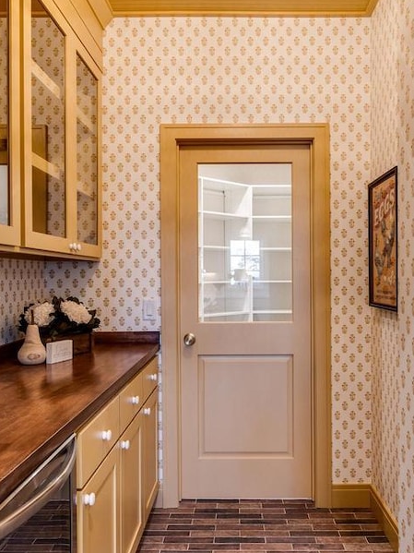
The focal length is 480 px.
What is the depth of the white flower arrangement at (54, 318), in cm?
231.4
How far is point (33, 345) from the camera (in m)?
2.119
